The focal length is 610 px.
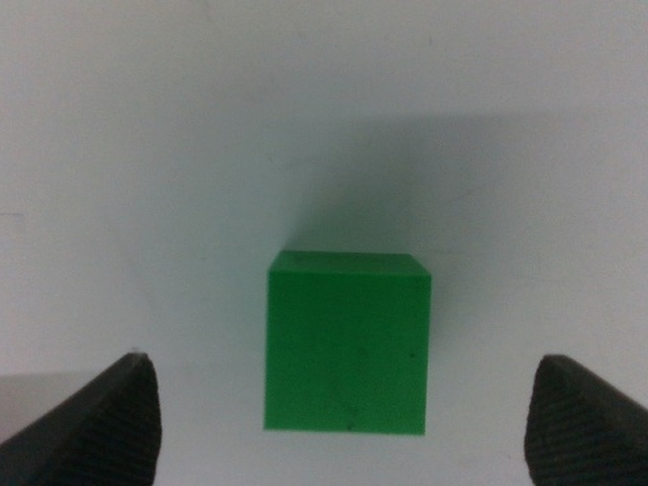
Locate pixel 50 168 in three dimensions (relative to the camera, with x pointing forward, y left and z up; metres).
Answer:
(0.223, 0.100, 0.028)

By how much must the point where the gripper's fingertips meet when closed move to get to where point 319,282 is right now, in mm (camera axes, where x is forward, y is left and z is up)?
(61, 5, 20)

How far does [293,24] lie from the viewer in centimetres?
21.8

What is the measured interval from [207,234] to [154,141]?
3.9 centimetres

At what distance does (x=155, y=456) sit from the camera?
0.12m

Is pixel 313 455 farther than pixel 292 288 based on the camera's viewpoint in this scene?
Yes

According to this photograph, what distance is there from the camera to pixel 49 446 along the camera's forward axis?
0.08 meters

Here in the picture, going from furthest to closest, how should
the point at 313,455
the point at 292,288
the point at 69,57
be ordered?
the point at 313,455 > the point at 69,57 > the point at 292,288

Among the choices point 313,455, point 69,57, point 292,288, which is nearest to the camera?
point 292,288

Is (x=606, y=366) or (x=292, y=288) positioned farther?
(x=606, y=366)

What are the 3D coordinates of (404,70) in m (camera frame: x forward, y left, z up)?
(0.220, -0.029, 0.062)

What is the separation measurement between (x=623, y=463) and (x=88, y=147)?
0.647ft

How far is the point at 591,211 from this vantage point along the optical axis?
0.744 feet

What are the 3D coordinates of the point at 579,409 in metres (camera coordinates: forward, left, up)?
(0.099, -0.041, -0.027)

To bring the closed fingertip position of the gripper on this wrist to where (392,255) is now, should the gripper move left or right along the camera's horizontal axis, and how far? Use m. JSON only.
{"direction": "right", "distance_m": 0.021}

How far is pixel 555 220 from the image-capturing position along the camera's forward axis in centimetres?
22.7

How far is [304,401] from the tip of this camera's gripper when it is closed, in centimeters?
6.7

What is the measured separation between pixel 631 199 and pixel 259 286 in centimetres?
14.0

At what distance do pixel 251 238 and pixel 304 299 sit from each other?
0.06 metres

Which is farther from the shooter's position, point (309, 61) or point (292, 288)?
point (309, 61)

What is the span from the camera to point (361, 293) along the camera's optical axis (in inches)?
7.10

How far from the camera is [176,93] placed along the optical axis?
0.722 feet

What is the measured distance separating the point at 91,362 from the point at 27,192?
68 millimetres

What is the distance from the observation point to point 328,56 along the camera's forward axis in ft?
0.72

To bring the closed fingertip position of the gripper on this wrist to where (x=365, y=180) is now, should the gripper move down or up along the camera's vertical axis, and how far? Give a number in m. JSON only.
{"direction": "up", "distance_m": 0.054}

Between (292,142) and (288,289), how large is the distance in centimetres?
6.6

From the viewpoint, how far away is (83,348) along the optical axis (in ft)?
0.76
